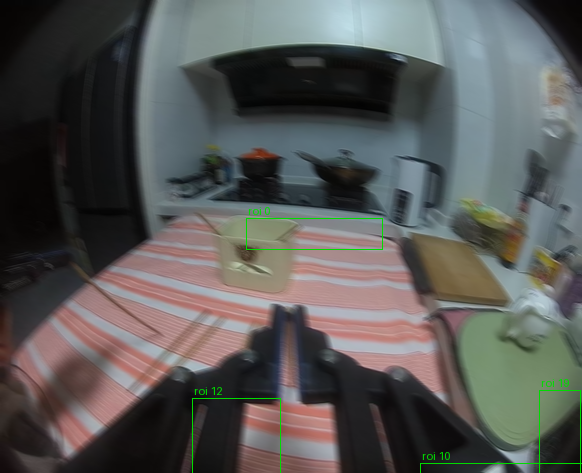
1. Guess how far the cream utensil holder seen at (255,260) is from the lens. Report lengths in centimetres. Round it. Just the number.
44
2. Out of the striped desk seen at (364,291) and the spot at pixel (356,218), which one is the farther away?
spot at pixel (356,218)
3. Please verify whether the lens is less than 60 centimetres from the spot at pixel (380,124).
no
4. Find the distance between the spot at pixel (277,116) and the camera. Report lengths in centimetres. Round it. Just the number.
115
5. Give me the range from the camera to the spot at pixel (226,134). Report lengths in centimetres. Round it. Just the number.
126
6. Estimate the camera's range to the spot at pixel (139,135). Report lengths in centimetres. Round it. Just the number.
70
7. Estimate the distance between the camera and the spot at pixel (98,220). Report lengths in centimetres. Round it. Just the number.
100
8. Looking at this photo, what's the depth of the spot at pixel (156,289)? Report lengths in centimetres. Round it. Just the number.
46
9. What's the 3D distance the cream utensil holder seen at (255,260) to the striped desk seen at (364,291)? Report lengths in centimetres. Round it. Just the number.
25
